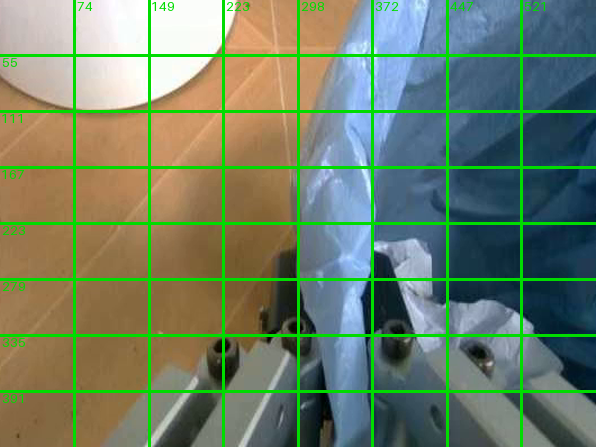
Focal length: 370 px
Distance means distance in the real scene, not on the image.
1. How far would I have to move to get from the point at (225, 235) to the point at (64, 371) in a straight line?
about 191 mm
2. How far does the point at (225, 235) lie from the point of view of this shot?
about 424 mm
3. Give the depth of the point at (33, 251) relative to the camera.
about 382 mm
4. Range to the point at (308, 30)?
about 541 mm
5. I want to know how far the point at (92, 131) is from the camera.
about 436 mm
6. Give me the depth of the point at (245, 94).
about 488 mm
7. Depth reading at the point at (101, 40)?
about 371 mm
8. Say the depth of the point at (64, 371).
about 353 mm
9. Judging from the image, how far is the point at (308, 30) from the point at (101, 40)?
about 283 mm
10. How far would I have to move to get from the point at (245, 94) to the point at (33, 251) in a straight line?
about 280 mm
